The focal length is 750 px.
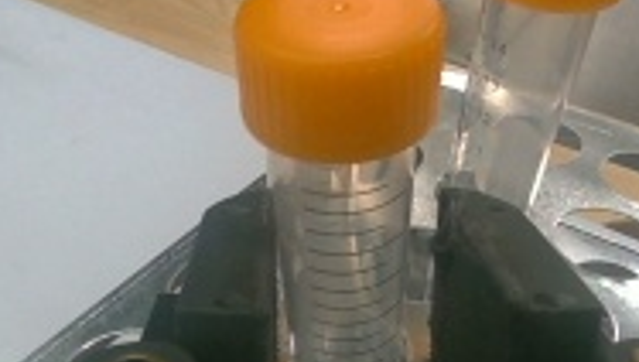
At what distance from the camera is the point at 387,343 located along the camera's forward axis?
0.095 m

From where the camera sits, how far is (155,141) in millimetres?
287

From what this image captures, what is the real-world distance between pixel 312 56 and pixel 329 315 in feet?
0.119

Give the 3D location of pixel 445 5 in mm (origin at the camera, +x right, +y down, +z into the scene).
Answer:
(332, -459, 2026)

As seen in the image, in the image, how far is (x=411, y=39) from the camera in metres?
0.069

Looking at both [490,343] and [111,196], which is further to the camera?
[111,196]

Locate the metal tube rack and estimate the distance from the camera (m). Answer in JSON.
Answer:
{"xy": [606, 196], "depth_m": 0.141}

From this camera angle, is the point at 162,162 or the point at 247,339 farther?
the point at 162,162

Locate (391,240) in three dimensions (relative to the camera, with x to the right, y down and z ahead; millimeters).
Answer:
(8, 7, 85)

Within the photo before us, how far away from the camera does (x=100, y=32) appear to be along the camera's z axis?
0.361 metres

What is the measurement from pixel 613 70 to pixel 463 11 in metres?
0.421

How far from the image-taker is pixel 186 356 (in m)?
0.069

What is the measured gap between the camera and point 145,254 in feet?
0.774

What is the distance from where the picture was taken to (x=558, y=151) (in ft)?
0.502

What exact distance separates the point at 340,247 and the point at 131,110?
237mm

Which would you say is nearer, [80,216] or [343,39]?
[343,39]

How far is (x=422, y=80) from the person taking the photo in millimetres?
72

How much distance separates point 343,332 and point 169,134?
211 millimetres
